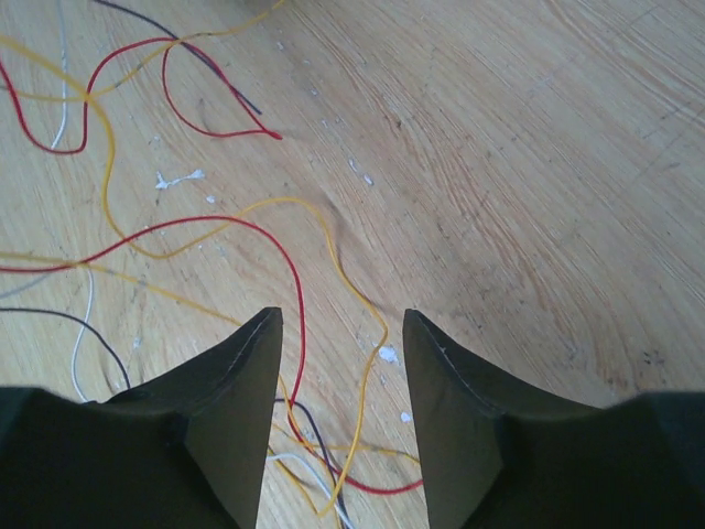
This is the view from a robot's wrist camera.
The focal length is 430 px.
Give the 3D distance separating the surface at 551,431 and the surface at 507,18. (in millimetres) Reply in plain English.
The direct distance between the surface at 551,431 and the surface at 507,18 works out to 299 millimeters.
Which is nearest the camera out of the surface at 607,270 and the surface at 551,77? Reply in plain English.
Of the two, the surface at 607,270 and the surface at 551,77, the one nearest the camera is the surface at 607,270.
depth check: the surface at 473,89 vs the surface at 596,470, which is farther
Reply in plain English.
When the surface at 473,89 and the surface at 596,470 are compared by camera distance, the farther is the surface at 473,89.
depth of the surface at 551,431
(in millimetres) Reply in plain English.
By my estimate, the surface at 551,431 is 42 millimeters from the camera.
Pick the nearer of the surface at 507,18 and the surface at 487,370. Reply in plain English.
Comparing the surface at 507,18 with the surface at 487,370, the nearer to the camera is the surface at 487,370.
